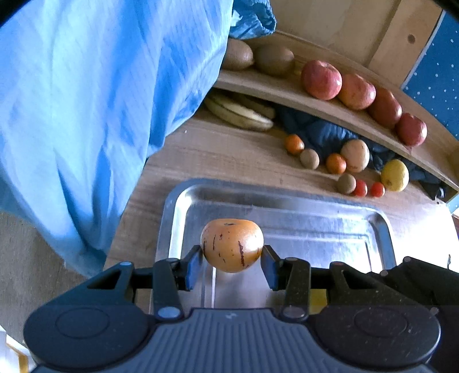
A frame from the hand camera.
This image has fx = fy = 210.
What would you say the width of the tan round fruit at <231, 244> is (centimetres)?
Just about 4.1 cm.

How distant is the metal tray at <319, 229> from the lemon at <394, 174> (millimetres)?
Just about 190 mm.

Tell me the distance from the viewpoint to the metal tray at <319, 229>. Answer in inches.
About 9.5 in.

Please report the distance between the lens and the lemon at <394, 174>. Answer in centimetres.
Estimated at 27.8 cm.

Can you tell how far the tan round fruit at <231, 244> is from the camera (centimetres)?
Estimated at 13.1 cm.

